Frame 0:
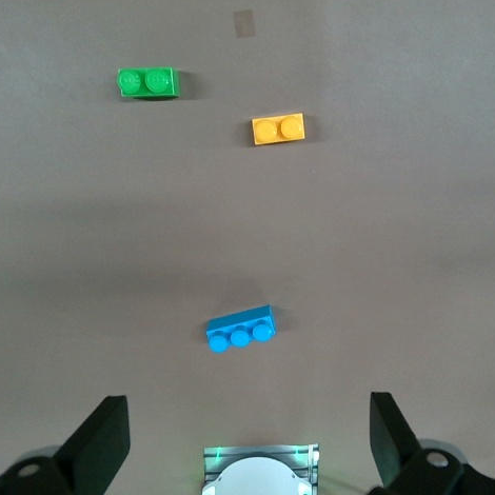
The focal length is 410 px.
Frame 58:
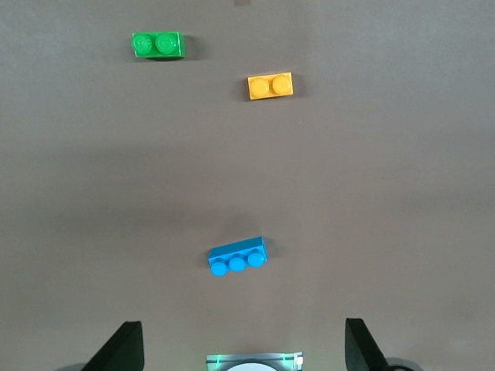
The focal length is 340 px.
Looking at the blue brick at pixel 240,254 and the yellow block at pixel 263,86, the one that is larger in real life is the blue brick.
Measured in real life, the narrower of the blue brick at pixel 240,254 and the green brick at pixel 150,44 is the green brick.
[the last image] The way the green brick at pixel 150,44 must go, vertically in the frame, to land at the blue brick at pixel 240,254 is down.
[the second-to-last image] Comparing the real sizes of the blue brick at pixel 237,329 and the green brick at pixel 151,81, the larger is the blue brick.
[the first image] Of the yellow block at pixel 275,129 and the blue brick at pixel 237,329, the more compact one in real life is the yellow block.
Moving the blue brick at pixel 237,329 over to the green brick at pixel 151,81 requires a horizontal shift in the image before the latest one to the left.
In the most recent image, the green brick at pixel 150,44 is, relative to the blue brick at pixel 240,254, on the left.
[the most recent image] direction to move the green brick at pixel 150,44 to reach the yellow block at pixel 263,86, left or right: right
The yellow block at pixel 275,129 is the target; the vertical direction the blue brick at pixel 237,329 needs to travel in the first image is up.
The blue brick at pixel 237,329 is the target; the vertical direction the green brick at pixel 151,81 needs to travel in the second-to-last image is down.
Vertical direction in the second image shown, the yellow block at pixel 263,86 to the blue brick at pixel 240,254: down.
